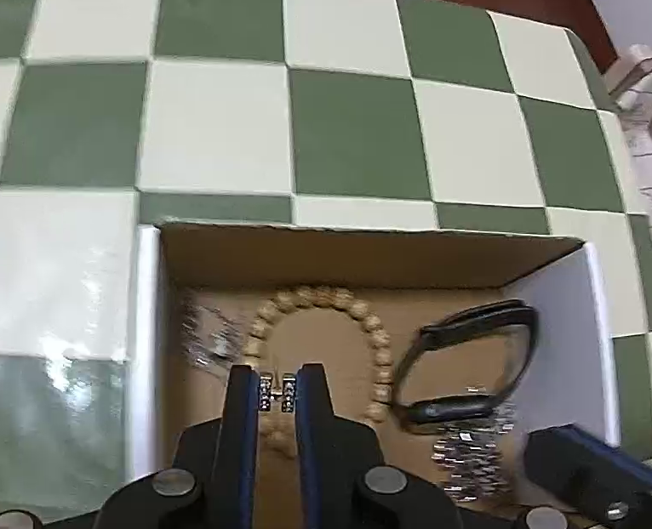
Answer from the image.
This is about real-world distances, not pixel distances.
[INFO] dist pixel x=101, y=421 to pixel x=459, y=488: 0.17 metres
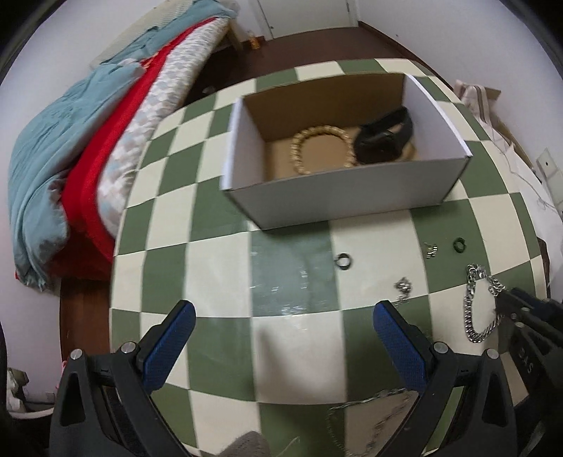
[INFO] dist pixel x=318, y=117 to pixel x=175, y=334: 0.24 metres
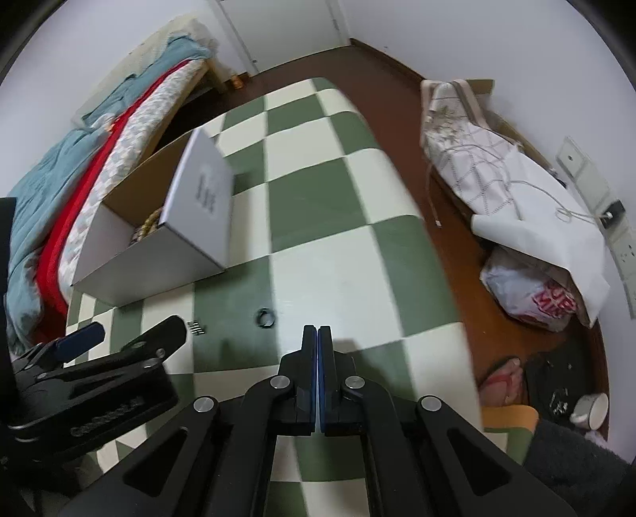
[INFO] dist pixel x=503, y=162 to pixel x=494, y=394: 0.53 metres
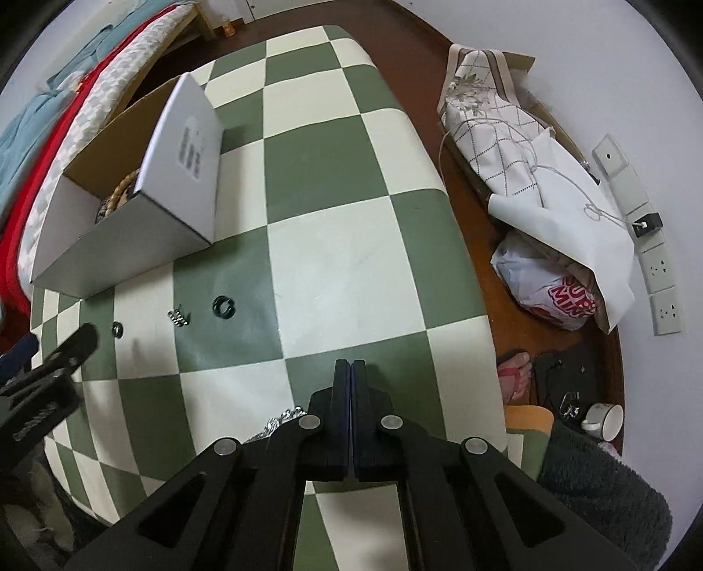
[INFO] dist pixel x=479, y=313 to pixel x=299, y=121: 0.19 metres
